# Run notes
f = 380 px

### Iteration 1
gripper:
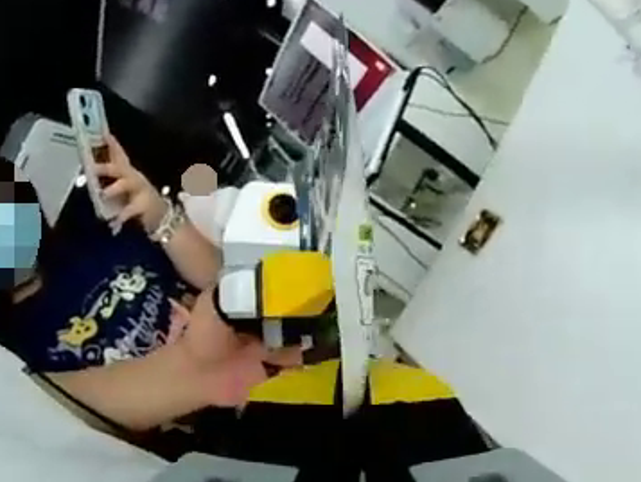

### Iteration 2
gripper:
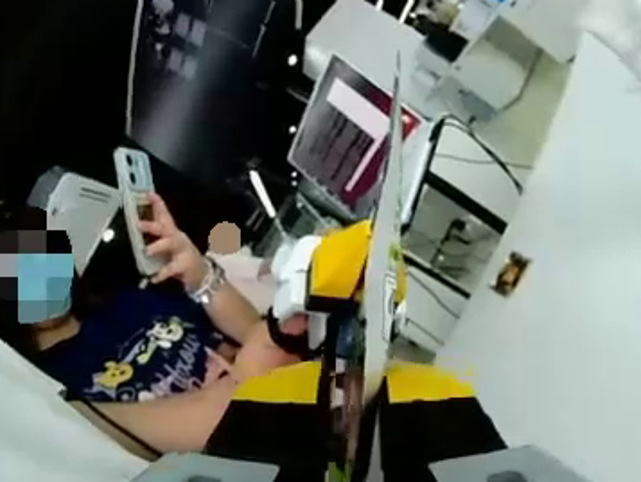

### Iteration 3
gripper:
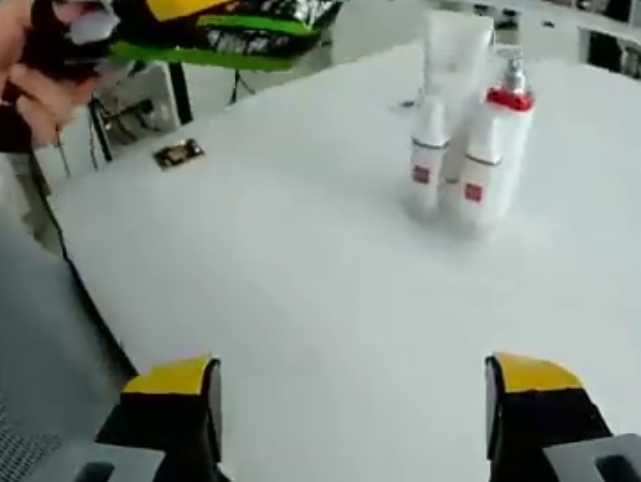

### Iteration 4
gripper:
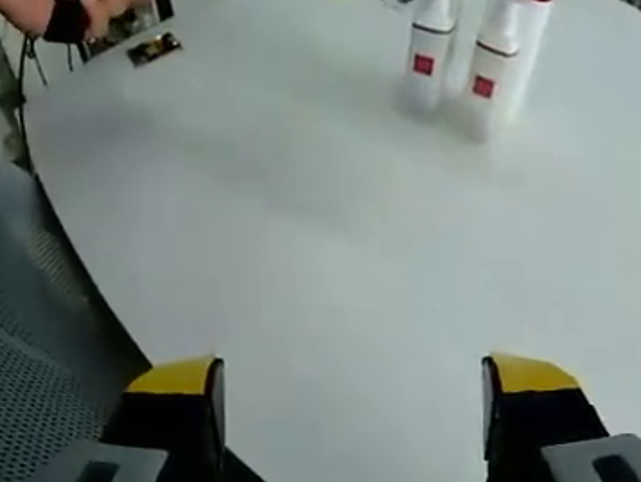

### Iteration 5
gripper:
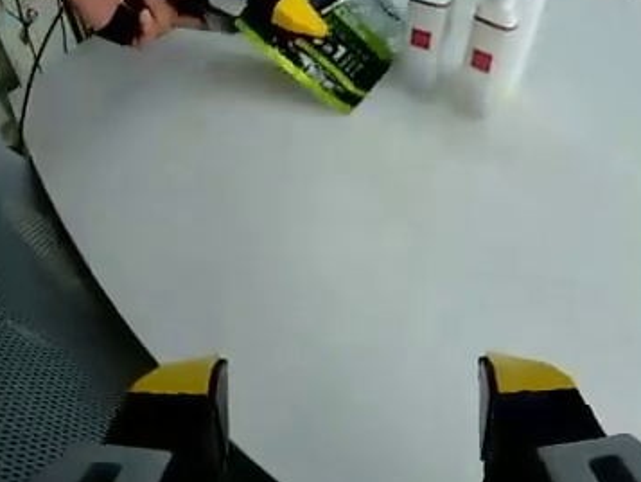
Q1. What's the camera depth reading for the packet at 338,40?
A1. The camera is 270 millimetres from the packet at 338,40.

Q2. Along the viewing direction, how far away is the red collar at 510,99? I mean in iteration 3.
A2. 247 millimetres.

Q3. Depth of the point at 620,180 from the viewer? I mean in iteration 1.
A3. I'd say 276 millimetres.

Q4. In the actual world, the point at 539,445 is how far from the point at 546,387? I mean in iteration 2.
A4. They're about 60 millimetres apart.

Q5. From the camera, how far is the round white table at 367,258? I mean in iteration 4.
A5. The round white table at 367,258 sits about 216 millimetres away.

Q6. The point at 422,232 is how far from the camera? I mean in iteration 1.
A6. Somewhere near 1773 millimetres.

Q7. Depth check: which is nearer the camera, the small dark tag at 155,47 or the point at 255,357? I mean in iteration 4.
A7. The point at 255,357.

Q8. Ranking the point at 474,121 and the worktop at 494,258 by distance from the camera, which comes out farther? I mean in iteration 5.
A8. The point at 474,121 is the more distant one.

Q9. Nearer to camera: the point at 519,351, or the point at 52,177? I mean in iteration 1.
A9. Pretty sure it's the point at 519,351.

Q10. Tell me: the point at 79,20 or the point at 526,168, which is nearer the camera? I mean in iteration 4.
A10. The point at 79,20 is closest.

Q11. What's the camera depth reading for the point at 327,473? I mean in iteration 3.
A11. I'd say 182 millimetres.

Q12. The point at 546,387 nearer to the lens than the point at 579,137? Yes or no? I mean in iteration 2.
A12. yes

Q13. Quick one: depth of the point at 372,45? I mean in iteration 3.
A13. Around 2661 millimetres.

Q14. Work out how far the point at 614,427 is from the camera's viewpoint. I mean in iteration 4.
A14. Maybe 141 millimetres.

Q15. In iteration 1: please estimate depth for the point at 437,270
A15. Depth: 545 millimetres.

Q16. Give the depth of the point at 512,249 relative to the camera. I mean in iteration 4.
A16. The point at 512,249 sits about 212 millimetres away.

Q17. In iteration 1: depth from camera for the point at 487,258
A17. Depth: 439 millimetres.

